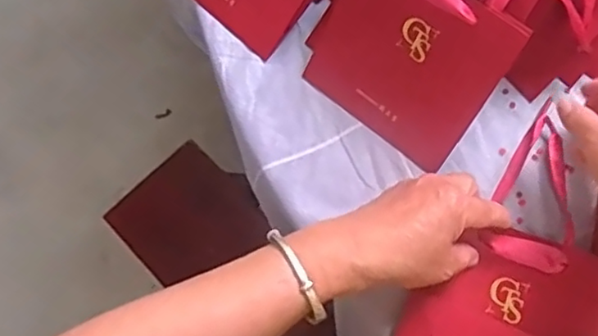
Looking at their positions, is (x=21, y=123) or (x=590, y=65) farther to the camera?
(x=21, y=123)

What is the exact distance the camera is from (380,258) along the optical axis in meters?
0.384

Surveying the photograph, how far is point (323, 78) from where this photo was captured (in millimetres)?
512

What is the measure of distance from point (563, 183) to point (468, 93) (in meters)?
0.109

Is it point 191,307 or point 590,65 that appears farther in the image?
point 590,65

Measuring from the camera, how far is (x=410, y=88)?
1.544 feet

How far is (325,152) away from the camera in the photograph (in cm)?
50.6

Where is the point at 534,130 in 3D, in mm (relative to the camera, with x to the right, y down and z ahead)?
(190, -29, 472)

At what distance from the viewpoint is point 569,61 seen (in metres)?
0.476

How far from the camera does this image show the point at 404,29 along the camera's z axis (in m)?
0.454

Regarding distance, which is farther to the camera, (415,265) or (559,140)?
(559,140)

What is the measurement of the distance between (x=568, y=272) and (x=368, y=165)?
17.6cm

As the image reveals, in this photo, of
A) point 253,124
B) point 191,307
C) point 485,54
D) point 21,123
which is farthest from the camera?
point 21,123

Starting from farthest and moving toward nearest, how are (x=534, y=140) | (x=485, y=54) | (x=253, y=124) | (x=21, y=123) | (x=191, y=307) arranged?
1. (x=21, y=123)
2. (x=253, y=124)
3. (x=534, y=140)
4. (x=485, y=54)
5. (x=191, y=307)

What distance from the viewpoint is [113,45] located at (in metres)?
1.680

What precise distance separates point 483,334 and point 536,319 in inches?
1.61

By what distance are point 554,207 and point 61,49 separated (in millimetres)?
1523

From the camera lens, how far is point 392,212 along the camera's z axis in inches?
15.85

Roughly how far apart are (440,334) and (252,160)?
0.202 metres

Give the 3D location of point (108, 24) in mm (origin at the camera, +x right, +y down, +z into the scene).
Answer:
(-481, -376, 1684)

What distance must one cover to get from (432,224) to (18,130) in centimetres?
151.4

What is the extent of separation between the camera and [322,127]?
51.6 centimetres

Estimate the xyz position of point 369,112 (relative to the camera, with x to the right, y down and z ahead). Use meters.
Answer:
(0.059, -0.045, 0.498)
